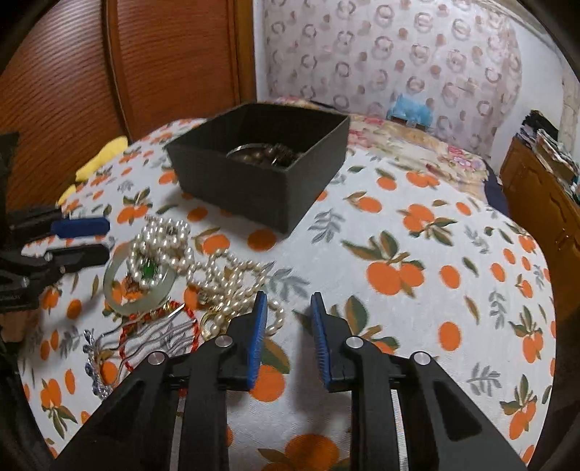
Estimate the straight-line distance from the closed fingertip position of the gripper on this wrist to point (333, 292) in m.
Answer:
0.029

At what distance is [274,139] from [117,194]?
214 millimetres

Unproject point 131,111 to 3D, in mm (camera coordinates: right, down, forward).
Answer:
(-635, -535, 611)

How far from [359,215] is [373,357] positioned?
0.441 feet

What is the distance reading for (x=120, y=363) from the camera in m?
0.101

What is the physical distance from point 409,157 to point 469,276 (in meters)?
0.917

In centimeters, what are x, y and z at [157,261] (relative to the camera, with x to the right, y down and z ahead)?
(-9.3, 1.2, 13.8)

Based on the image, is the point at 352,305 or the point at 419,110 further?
the point at 419,110

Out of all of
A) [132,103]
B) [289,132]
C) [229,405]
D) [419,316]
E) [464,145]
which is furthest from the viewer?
[464,145]

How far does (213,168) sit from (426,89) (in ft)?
6.661

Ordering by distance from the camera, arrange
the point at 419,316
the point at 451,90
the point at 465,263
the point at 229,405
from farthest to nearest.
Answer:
the point at 451,90, the point at 465,263, the point at 419,316, the point at 229,405

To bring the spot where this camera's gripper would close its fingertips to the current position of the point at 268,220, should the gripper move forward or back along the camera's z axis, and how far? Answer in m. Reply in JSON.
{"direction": "forward", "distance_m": 0.037}

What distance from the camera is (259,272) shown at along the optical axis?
14.7cm

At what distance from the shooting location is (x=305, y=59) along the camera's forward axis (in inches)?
59.68

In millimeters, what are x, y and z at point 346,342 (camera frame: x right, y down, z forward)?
(21, 37, 76)

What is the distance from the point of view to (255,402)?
0.315 ft

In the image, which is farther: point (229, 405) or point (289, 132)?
point (289, 132)

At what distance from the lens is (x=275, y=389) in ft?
0.331

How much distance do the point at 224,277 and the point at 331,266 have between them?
0.241ft

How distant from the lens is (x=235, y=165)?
0.452 ft

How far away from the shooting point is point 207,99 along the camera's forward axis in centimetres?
94.7

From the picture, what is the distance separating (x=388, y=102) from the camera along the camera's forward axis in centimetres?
151.2

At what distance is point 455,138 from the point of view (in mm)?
1356

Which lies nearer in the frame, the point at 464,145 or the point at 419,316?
the point at 419,316

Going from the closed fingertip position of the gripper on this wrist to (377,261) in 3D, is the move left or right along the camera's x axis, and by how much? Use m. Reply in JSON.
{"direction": "right", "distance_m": 0.062}

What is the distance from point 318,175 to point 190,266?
121 mm

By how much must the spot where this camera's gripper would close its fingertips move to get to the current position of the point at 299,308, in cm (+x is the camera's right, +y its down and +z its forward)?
(0.5, 0.2, 0.2)
